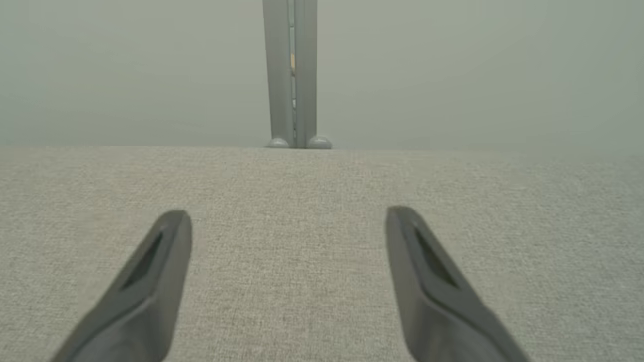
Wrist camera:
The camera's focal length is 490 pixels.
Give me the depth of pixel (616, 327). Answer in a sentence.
In this image, the depth of pixel (616, 327) is roughly 27.2 cm.

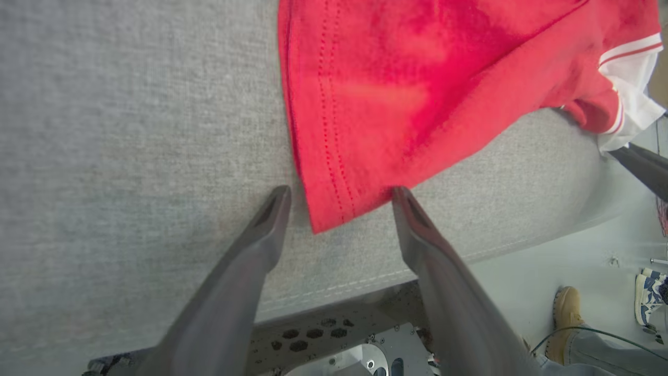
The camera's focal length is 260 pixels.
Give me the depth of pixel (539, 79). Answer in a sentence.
In this image, the depth of pixel (539, 79) is roughly 13.2 cm.

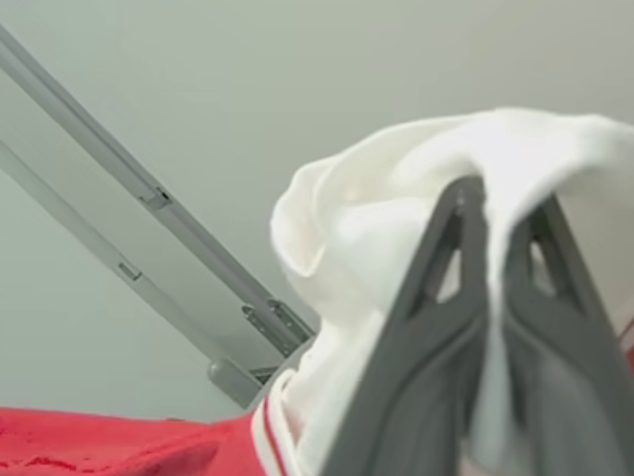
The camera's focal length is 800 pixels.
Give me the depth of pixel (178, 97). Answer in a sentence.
In this image, the depth of pixel (178, 97) is roughly 117.1 cm.

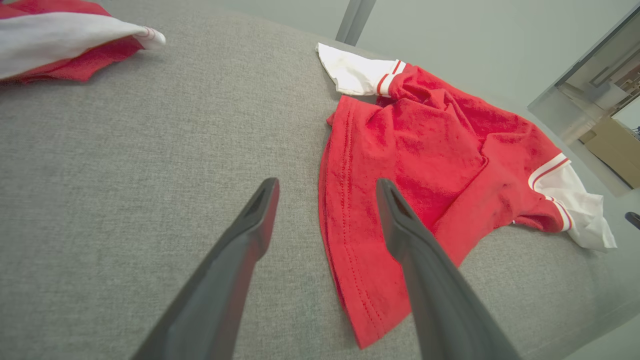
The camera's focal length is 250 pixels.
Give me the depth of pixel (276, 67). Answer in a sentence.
In this image, the depth of pixel (276, 67) is roughly 27.6 cm.

